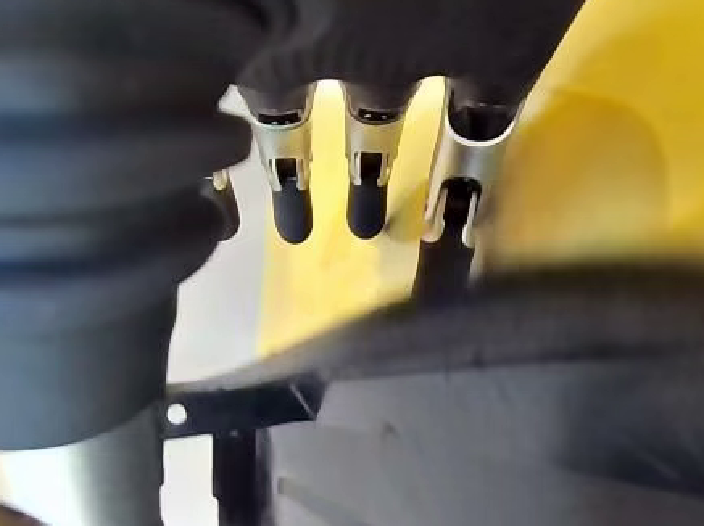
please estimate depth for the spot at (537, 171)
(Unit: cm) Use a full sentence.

Relative to the camera, the spot at (537, 171) sits at a depth of 16 cm.

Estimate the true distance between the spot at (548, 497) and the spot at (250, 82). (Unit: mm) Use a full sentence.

A string stretched from the spot at (548, 497) to the spot at (250, 82) would measure 107 mm.

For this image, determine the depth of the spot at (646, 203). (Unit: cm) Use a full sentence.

The depth of the spot at (646, 203) is 13 cm.

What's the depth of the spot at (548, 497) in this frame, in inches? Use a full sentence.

The distance from the camera to the spot at (548, 497) is 4 in.

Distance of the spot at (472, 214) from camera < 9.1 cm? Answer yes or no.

No

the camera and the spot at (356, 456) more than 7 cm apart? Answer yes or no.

Yes

